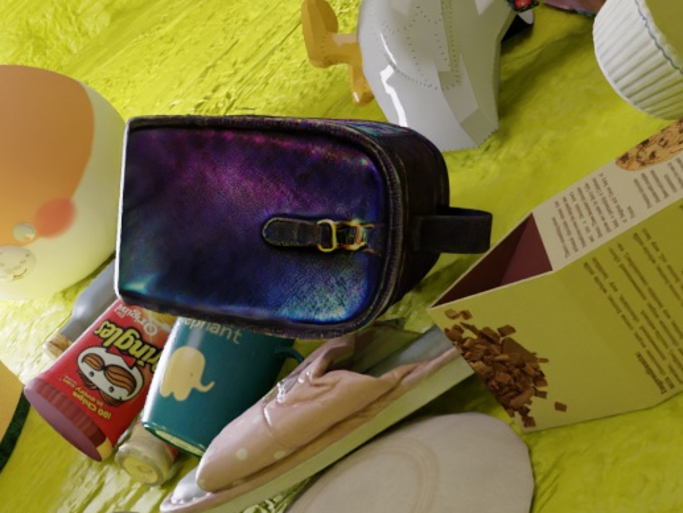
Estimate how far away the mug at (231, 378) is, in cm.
83.9
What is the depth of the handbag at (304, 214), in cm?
77.8
